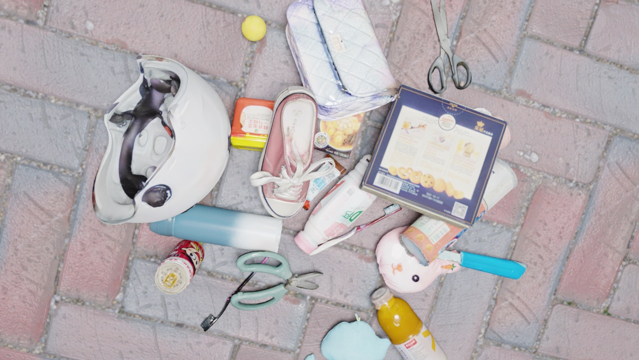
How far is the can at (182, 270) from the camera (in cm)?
74.7
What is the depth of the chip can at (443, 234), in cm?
77.4
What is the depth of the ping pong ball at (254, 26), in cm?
74.7
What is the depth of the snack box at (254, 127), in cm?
75.2
